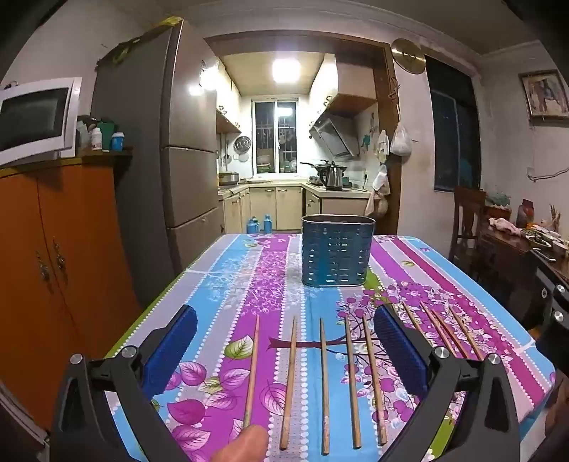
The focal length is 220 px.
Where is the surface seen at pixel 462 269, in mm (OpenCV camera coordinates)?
(1566, 246, 1431)

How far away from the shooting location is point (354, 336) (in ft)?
1.034

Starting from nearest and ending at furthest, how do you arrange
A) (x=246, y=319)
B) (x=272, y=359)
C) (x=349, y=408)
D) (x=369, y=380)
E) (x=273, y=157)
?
(x=349, y=408) < (x=369, y=380) < (x=272, y=359) < (x=246, y=319) < (x=273, y=157)

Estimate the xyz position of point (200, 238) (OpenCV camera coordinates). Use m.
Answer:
(-0.443, -0.017, 1.107)

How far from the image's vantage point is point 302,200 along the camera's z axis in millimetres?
3156

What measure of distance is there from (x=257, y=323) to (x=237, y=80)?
3.266m

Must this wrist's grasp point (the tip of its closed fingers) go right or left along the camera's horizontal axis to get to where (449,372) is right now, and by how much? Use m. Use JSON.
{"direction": "right", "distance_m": 0.058}

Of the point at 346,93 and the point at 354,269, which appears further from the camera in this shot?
the point at 346,93

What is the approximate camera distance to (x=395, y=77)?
1193 mm

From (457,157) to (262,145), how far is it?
118.26 inches

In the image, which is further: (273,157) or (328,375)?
(273,157)

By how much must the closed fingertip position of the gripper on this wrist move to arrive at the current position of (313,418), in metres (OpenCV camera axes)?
(0.034, 0.164, 0.055)

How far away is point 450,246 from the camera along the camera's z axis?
1.653m

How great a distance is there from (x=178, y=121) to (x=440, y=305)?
1128 mm

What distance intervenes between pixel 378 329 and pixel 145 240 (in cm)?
104.9

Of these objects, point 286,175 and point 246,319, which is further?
point 286,175

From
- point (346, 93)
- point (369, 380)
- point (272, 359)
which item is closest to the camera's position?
point (369, 380)

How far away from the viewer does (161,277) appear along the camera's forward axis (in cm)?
93.8

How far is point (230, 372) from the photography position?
25.1cm

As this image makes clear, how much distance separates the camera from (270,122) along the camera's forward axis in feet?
11.139

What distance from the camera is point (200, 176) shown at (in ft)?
3.536

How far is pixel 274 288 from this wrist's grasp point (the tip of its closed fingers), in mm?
343

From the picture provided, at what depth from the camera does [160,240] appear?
884 millimetres

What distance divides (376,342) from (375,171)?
6.230 ft

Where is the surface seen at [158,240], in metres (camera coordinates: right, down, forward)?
(-0.574, -0.008, 0.883)

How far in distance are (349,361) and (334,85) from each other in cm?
207.9

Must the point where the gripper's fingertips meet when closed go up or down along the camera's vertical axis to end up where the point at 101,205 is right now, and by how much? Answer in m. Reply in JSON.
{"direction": "up", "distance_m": 0.181}
